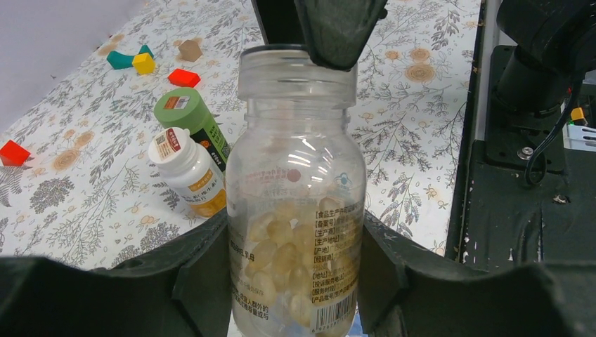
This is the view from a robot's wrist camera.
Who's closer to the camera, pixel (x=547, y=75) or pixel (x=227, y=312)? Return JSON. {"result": "pixel (x=227, y=312)"}
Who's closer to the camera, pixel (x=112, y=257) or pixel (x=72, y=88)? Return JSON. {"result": "pixel (x=112, y=257)"}
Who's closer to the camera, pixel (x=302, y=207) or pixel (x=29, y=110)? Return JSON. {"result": "pixel (x=302, y=207)"}
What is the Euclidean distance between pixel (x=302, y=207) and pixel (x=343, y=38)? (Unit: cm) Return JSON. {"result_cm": 4.8}
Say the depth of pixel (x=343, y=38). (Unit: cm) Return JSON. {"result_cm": 7.9}
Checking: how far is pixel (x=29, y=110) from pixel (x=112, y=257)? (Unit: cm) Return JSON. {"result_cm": 40.4}
